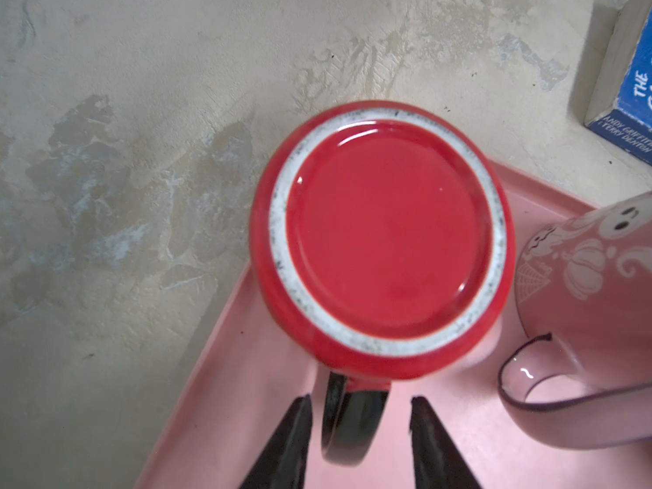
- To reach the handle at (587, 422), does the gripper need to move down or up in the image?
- down
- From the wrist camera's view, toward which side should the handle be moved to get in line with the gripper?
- left
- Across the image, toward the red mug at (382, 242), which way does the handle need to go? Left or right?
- left
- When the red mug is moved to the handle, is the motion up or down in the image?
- down
